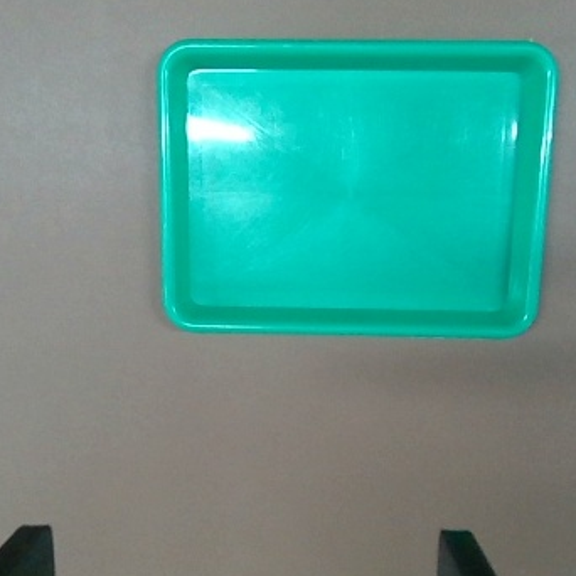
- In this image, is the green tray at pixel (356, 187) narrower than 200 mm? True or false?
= False
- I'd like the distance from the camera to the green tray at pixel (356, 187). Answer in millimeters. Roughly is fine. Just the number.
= 588
